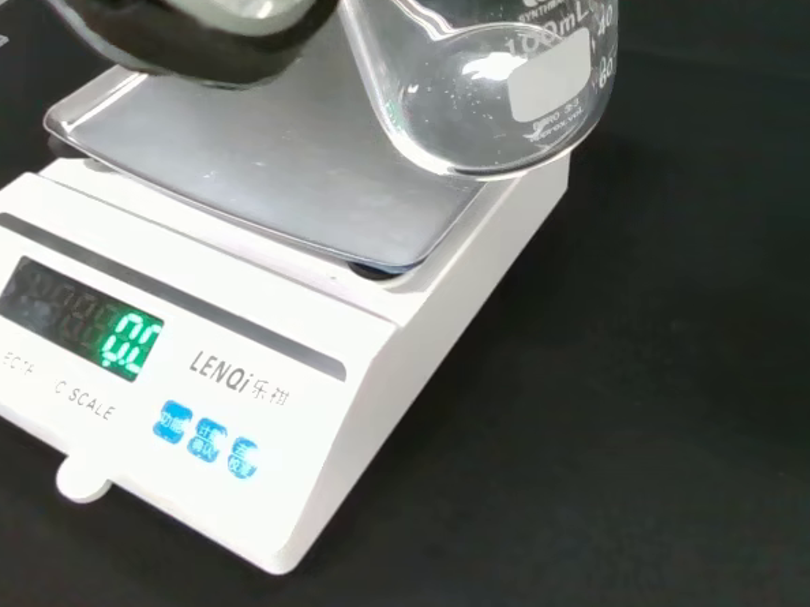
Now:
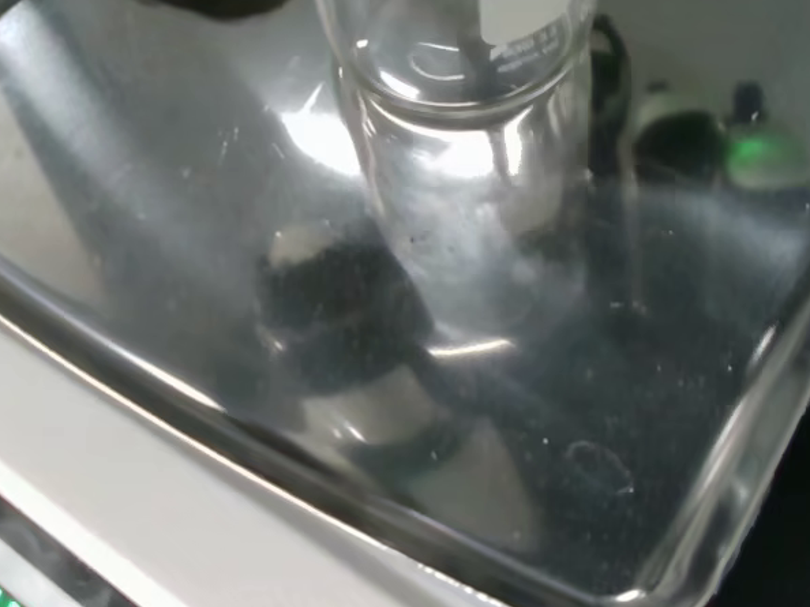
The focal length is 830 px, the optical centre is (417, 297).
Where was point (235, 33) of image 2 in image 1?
[251, 100]
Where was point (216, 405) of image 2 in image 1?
[253, 221]
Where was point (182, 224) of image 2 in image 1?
[232, 168]
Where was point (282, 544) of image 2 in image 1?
[278, 282]
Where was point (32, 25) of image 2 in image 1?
[151, 95]
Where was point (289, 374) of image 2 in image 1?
[282, 214]
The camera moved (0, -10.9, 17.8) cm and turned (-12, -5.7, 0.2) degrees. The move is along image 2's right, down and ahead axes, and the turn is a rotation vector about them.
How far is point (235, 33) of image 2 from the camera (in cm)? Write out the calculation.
In image 1: (251, 100)
Lens distortion: small
Corrected for the turn = (251, 100) rotated by (12, 5.7, -0.2) degrees = (325, -91)
Disparity in y = -91 - 33 = -124 px
Pixels from centre = -91 - 297 = -388 px
Depth = (focal length × move down - pixels from centre × move ahead) / disparity = (830 × (-10.9) - (-388) × 17.8) / (-124) = (-9047 - (-6906.4)) / (-124) = -2140.6 / (-124) = 17.3 cm
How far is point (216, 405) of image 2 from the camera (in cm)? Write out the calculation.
In image 1: (253, 221)
Lens distortion: small
Corrected for the turn = (253, 221) rotated by (12, 5.7, -0.2) degrees = (332, 42)
Disparity in y = 42 - 405 = -363 px
Pixels from centre = 42 - 297 = -255 px
Depth = (focal length × move down - pixels from centre × move ahead) / disparity = (830 × (-10.9) - (-255) × 17.8) / (-363) = (-9047 - (-4539)) / (-363) = -4508 / (-363) = 12.4 cm
